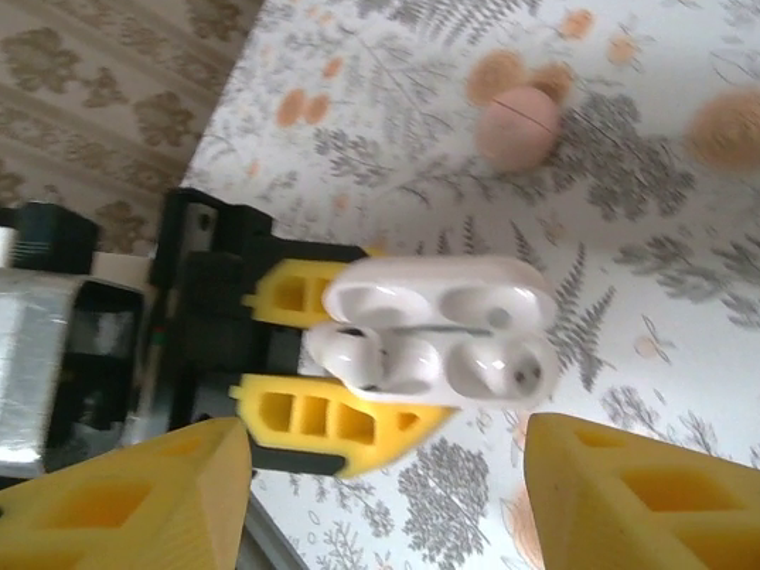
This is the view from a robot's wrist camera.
Q1. Would rotating the camera to the right push the round pinkish-orange disc located at column 518, row 126 further from the centre of view?
A) no
B) yes
A1. A

Q2. Looking at this photo directly, which side of the picture is the round pinkish-orange disc located at column 518, row 126 on, left or right?
A) left
B) right
A2. B

